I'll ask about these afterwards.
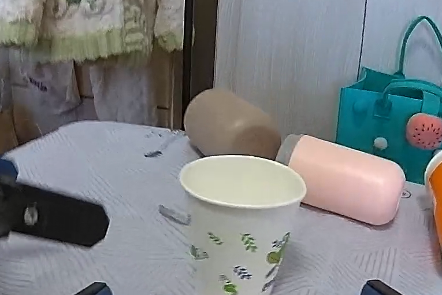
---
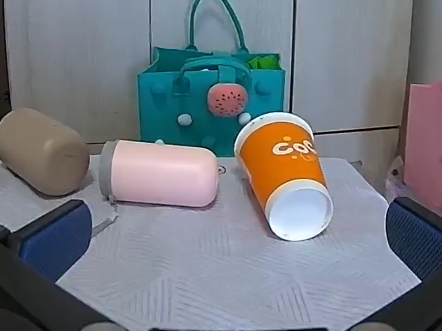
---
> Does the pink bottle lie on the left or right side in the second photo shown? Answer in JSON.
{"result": "left"}
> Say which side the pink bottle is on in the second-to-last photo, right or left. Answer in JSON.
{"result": "right"}
